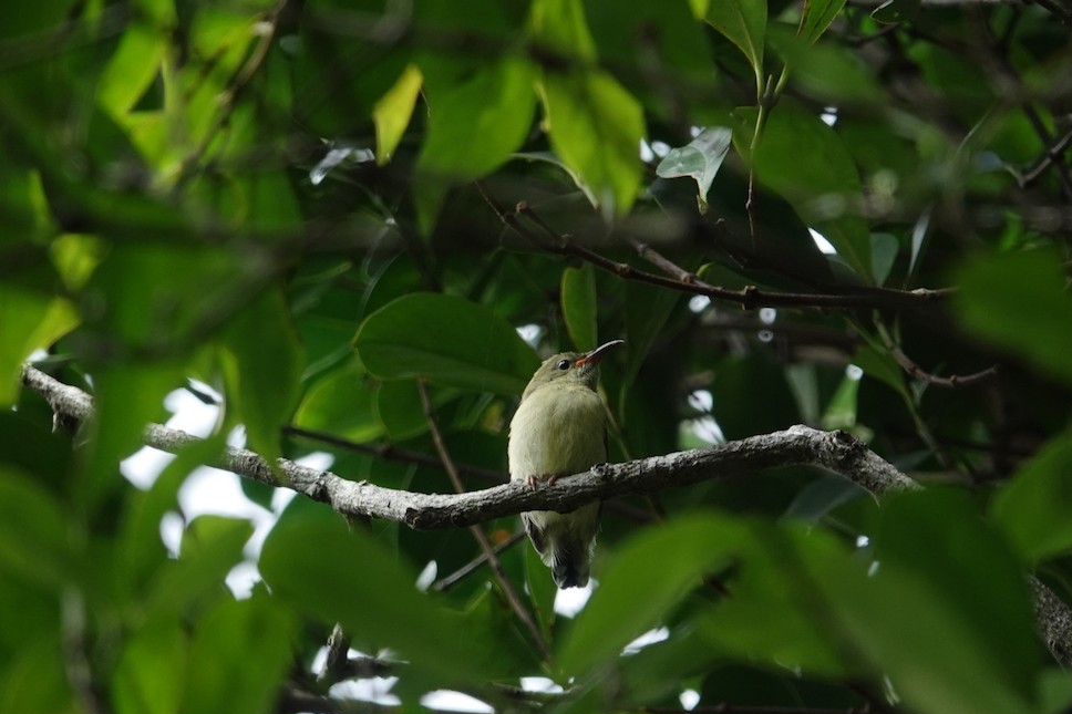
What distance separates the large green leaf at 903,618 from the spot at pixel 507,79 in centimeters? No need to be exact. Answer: approx. 22 centimetres
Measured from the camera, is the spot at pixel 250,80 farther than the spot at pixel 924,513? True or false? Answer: true
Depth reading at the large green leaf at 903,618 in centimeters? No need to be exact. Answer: approx. 49 centimetres
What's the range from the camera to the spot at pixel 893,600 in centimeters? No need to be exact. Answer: approx. 49 centimetres
